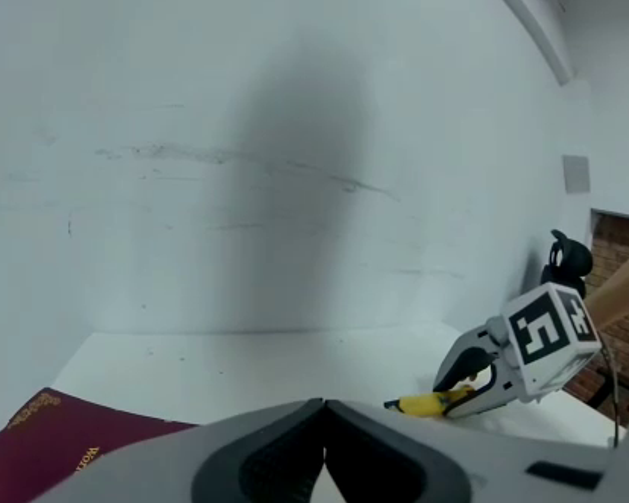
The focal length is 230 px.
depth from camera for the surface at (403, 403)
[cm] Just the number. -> 22.5
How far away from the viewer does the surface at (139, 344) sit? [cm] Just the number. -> 29.0
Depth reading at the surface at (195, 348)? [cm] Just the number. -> 31.4
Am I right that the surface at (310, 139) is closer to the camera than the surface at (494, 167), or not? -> Yes.
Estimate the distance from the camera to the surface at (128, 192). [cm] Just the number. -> 29.3
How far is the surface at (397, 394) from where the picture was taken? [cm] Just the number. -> 27.3
